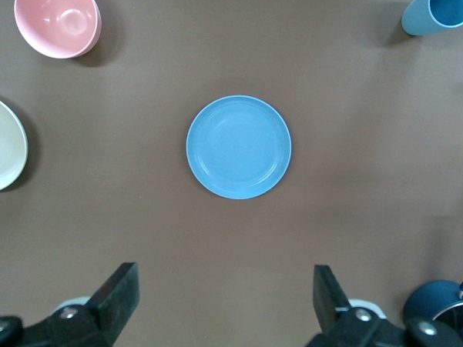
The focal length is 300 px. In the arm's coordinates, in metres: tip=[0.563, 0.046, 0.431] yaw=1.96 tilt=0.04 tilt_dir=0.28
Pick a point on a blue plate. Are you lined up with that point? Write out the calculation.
Blue plate: at (239, 139)
Going straight down, the gripper lands at: (241, 159)
Offset right in the image: about -0.005 m
Offset up in the image: about 0.039 m
Image right, in the arm's axes = (cos(yaw), sin(yaw)) = (cos(1.96), sin(1.96)) = (-0.379, 0.925)
Image up, in the arm's axes = (-sin(yaw), cos(yaw)) = (-0.925, -0.379)
Move = offset right * image right + offset up * image up = -0.005 * (-0.379, 0.925) + 0.039 * (-0.925, -0.379) = (-0.034, -0.019) m
New position = tip + move = (0.563, 0.046) + (-0.034, -0.019) = (0.529, 0.027) m
Distance to move = sqrt((-0.034)^2 + (-0.019)^2) = 0.039 m
Lined up (within 0.02 m)? 0.039 >= 0.02, so no
